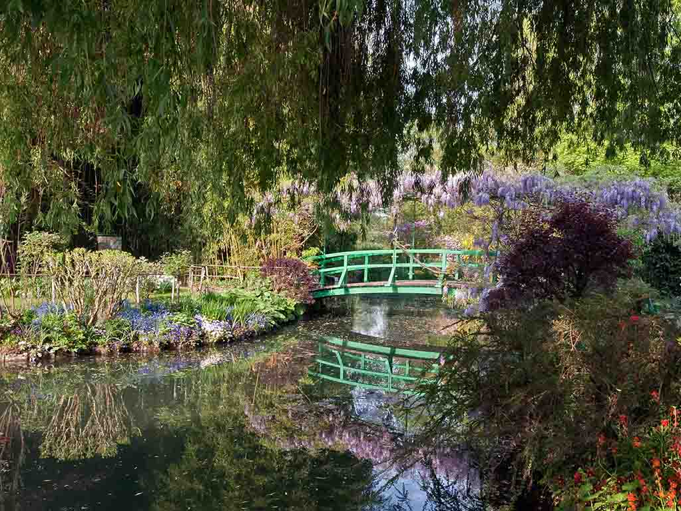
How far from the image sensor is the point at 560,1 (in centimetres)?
425

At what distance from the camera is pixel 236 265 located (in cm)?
1305

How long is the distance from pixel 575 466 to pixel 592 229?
2910 millimetres

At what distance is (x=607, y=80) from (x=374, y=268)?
40.0ft

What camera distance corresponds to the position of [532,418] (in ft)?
10.4

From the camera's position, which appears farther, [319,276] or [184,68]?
[319,276]

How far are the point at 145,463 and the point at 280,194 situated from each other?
6.44 feet

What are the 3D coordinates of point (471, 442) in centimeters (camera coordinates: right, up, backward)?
(78, -110, -410)

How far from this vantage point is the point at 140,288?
9553 millimetres

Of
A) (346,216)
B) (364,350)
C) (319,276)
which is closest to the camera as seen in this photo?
(346,216)

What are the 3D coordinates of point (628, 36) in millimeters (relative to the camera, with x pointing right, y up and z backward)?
(1601, 1219, -3850)

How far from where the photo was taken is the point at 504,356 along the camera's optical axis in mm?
3457

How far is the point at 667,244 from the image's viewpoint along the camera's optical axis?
1139 centimetres

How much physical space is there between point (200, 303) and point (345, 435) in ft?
17.2

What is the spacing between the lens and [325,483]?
416cm

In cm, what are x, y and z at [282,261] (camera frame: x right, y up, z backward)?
(-99, -10, -1185)

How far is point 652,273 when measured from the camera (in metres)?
11.4

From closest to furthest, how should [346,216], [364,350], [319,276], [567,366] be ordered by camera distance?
[567,366] → [346,216] → [364,350] → [319,276]

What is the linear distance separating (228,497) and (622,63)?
11.8ft

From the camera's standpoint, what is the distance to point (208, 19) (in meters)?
2.42

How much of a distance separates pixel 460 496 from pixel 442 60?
8.68 feet

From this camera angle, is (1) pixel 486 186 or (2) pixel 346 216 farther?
(1) pixel 486 186

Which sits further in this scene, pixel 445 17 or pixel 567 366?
pixel 445 17
